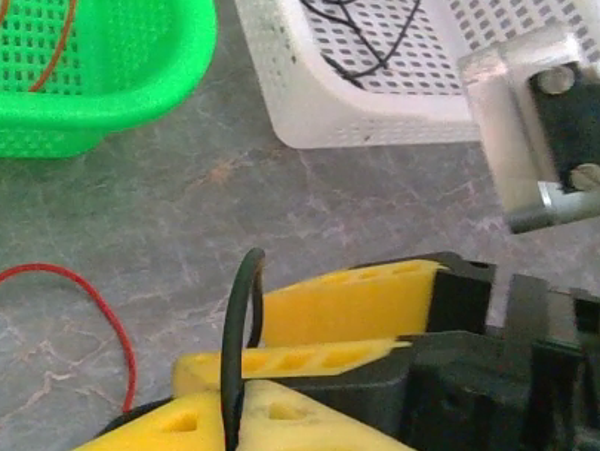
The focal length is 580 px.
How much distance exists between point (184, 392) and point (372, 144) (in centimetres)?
27.8

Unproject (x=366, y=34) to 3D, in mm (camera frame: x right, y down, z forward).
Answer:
(51, -147, 452)

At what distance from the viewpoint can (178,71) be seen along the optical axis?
24.6 centimetres

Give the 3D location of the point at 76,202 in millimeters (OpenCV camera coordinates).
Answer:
(-121, -12, 303)

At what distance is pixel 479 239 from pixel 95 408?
28.2 cm

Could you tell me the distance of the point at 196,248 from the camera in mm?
325

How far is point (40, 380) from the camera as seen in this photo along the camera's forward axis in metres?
0.262

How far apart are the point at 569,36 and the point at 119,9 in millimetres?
280

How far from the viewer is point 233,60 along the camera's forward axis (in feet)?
1.283

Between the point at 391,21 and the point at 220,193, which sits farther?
the point at 391,21

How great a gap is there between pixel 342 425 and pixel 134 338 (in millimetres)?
231

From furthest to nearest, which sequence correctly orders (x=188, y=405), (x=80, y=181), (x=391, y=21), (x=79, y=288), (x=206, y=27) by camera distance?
(x=391, y=21) → (x=80, y=181) → (x=79, y=288) → (x=206, y=27) → (x=188, y=405)

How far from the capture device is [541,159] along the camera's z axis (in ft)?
0.390

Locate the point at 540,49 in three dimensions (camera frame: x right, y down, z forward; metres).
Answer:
(0.045, -0.034, 0.115)

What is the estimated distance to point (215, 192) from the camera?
1.131 ft

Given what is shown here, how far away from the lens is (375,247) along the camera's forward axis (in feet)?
1.255

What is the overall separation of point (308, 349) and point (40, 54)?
271 mm

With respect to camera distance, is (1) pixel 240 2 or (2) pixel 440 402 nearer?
(2) pixel 440 402

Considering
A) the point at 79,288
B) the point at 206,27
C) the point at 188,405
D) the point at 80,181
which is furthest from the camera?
the point at 80,181

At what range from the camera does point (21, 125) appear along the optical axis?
0.210 metres

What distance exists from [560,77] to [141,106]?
0.542 ft

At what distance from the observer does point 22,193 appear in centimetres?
29.1

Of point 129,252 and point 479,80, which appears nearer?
point 479,80
